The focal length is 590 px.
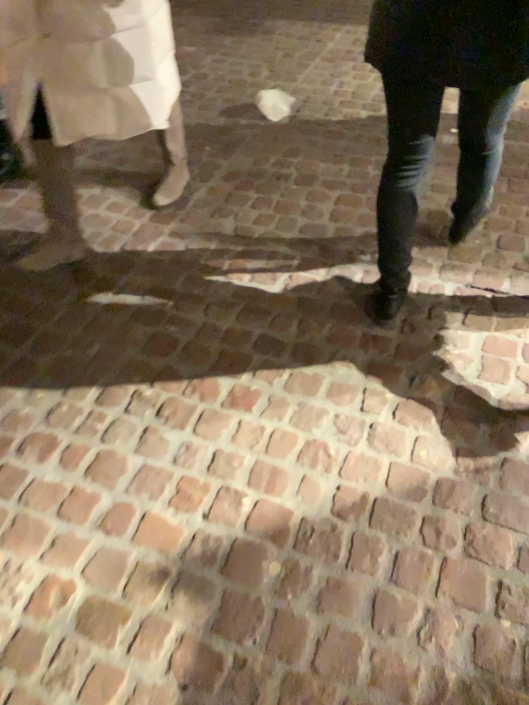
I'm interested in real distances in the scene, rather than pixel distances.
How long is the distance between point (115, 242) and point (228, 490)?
1156 millimetres

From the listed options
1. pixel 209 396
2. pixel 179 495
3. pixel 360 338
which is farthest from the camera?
pixel 360 338

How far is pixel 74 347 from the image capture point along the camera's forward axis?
6.01ft

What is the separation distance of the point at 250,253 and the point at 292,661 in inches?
53.6

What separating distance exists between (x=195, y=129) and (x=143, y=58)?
1.10 meters

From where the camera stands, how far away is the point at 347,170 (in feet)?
8.24

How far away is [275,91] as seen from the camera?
3.12 meters

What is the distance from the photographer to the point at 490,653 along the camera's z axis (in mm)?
1159

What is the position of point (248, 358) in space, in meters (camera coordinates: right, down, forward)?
(-0.05, 0.04, 1.76)

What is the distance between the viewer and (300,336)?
181 cm

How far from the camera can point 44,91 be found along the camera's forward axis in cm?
171

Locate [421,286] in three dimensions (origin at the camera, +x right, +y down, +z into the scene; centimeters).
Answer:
(52, -19, 195)

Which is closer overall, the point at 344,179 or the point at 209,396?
the point at 209,396

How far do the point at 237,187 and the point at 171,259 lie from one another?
0.52m

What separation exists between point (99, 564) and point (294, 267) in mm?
1161

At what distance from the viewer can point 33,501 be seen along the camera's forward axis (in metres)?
1.46

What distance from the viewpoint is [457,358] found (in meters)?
1.71

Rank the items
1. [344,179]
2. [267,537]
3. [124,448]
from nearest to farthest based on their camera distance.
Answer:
[267,537] → [124,448] → [344,179]

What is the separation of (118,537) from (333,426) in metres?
0.60

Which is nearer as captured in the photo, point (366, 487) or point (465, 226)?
point (366, 487)

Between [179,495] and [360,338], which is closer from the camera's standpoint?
[179,495]

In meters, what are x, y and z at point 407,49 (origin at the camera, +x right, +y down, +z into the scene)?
(0.32, -0.66, 1.32)

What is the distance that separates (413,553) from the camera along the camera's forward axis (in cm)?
131
